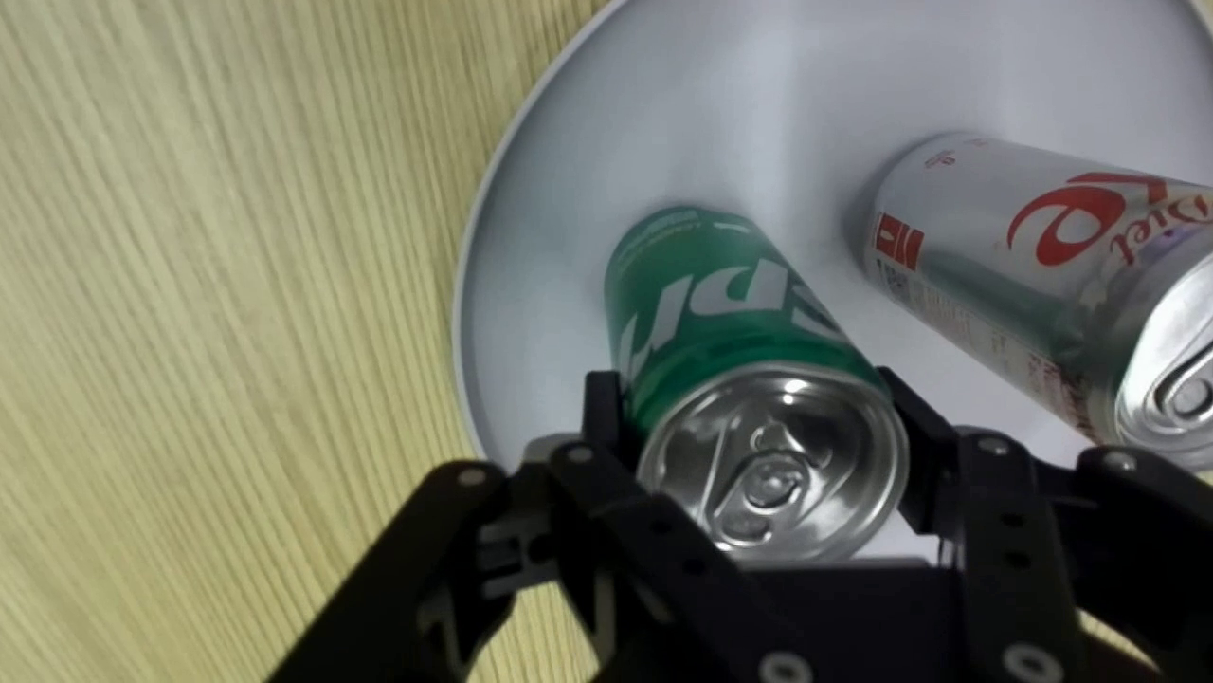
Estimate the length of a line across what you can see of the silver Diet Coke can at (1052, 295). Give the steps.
Actual span ≈ 5.7 cm
Opposite edges: (1030, 394), (1083, 160)
Apparent span = √((1083 − 1030)² + (394 − 160)²) = 240 px
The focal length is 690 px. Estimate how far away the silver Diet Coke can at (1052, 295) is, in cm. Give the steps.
Distance = focal length × actual span / apparent span = 690 × 5.7 / 240 = 16.4 cm
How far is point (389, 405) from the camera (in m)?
0.239
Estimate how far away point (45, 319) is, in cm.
21.3
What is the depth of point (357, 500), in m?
0.255
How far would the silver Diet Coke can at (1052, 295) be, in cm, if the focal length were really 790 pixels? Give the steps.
Distance = focal length × actual span / apparent span = 790 × 5.7 / 240 = 18.8 cm
